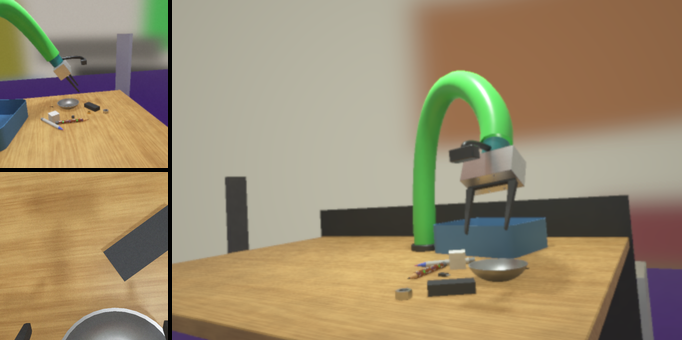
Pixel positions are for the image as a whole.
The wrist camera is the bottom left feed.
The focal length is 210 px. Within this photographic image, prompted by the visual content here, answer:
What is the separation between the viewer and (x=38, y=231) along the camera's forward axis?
0.241m

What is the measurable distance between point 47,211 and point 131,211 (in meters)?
0.092

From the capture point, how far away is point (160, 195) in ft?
0.727

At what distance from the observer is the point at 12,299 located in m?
0.239

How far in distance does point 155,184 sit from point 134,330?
154 millimetres

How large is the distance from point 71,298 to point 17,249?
0.082m

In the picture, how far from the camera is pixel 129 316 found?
0.197m

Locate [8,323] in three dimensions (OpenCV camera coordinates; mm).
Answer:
(-81, 73, 237)

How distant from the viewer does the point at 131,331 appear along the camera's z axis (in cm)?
20.8

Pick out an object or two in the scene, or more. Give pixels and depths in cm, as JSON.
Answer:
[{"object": "block", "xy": [148, 241], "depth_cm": 20.0}]

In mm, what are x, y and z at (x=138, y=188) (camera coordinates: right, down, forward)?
(59, -73, 226)

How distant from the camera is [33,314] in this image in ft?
0.766

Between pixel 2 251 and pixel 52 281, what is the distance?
0.067 metres

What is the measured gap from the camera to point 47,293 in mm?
233

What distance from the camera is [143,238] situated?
20.1cm
